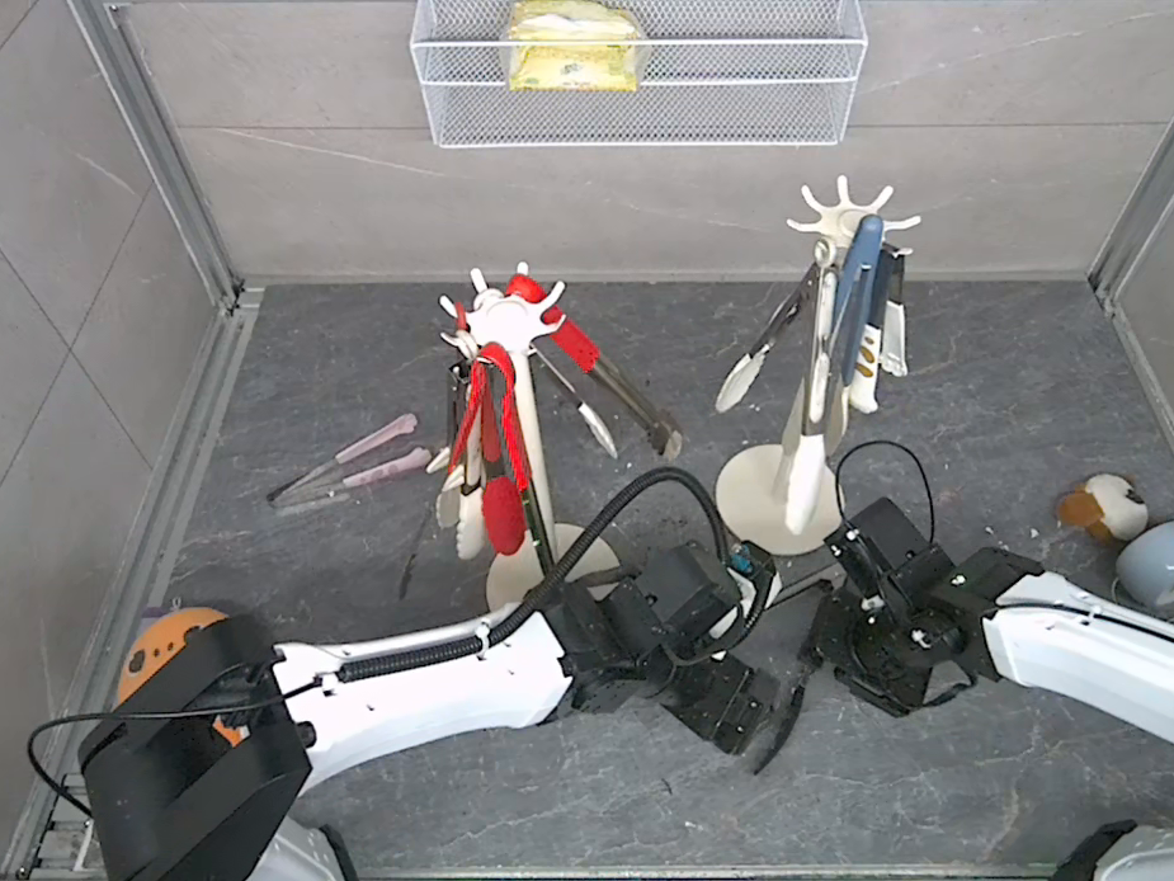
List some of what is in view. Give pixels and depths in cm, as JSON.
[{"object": "red handled steel tongs", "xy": [656, 429], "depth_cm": 85.3}]
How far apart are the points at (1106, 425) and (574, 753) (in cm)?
71.8
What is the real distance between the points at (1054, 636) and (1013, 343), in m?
0.674
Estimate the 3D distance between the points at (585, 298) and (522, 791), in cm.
60.9
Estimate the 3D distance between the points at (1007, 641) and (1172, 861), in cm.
16.3
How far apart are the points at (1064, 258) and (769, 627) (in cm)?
69.0
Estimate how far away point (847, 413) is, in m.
0.808
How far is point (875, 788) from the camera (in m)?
0.833
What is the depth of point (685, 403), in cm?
110.9
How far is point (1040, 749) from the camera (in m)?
0.852
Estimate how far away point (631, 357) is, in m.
1.154
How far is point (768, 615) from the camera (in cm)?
92.2
